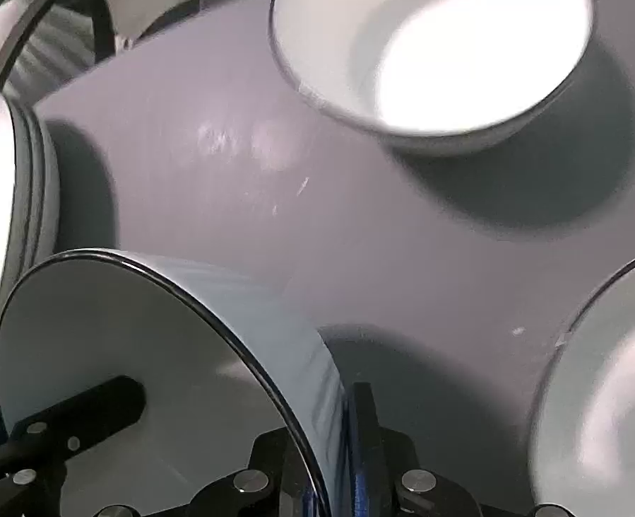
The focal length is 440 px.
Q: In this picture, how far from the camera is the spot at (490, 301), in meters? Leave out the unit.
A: 0.172
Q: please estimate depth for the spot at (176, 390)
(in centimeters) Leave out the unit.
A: 14.4
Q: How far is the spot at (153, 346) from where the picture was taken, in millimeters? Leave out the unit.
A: 140
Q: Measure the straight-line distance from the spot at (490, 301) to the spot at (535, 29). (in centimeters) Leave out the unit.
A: 11.1
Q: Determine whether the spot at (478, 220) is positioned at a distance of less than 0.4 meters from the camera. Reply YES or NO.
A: YES
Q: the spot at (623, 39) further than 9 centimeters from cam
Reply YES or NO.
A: YES
